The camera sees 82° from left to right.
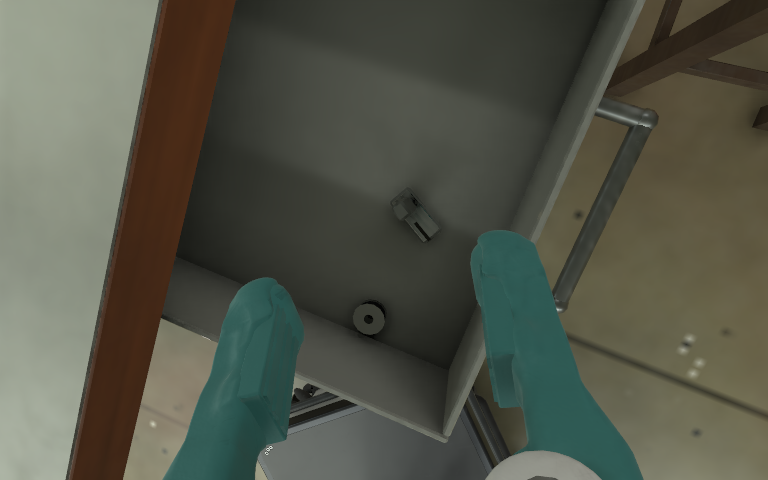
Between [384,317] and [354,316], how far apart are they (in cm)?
1.9

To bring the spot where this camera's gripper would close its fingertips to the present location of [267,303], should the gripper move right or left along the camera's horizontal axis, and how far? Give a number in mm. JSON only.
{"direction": "left", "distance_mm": 29}

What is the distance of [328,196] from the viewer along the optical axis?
0.282 m

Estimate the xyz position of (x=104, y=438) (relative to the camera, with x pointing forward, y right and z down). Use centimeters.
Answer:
(21.7, -13.8, 9.8)

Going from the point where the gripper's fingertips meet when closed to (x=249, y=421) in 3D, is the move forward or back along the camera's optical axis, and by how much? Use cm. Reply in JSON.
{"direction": "back", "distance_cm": 3.2}

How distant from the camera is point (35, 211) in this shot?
0.178m

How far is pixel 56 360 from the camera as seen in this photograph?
0.190 meters

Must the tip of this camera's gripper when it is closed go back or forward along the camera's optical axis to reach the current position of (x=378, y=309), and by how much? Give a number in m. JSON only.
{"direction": "forward", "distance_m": 0.158}

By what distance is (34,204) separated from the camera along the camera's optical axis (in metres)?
0.178

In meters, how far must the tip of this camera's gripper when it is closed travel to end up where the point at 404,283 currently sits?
0.162

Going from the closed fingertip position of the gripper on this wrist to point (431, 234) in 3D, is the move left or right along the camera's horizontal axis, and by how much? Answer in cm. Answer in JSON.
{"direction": "right", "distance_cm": 2.9}

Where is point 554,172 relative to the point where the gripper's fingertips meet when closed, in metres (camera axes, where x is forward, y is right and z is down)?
(0.074, 0.076, -0.044)

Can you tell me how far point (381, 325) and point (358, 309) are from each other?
1.8 centimetres

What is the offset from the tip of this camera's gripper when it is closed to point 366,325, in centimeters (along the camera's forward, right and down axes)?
(16.1, -1.1, 4.1)

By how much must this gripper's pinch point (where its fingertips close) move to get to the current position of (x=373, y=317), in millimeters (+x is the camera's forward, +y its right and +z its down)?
(159, -6, 36)

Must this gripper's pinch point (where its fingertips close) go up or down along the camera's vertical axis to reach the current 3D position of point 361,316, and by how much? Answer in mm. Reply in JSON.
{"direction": "down", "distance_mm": 35}

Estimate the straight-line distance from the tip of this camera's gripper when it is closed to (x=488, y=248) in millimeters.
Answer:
33

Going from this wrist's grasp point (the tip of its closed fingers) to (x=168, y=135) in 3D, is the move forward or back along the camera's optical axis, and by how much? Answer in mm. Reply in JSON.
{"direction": "forward", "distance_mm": 57}

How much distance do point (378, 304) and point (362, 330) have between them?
2.0 centimetres

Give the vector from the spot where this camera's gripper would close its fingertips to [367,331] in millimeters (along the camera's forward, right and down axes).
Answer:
(162, -10, 45)
